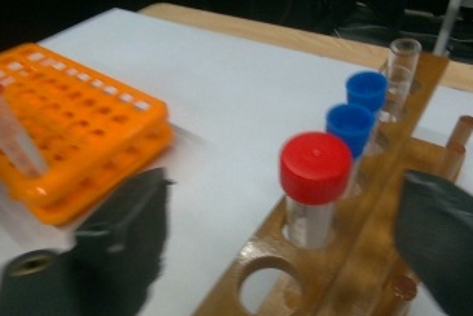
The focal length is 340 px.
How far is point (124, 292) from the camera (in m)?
0.068
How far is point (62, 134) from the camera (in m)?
0.256
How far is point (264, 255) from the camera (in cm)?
12.6
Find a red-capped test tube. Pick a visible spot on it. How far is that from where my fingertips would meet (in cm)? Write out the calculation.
Where the fingertips would meet: at (273, 191), depth: about 11.2 cm
Red-capped test tube: at (315, 154), depth: about 9.6 cm
Ahead = object depth - fingertip depth = 9.6 - 11.2 = -1.6 cm
Right of the fingertips: about 1.0 cm
Down from the fingertips: about -1.1 cm
Distance = sqrt(ahead^2 + right^2 + down^2) = sqrt((-1.6)^2 + 1.0^2 + (-1.1)^2) = 2.2 cm
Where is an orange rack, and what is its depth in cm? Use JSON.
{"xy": [94, 122], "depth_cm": 26.4}
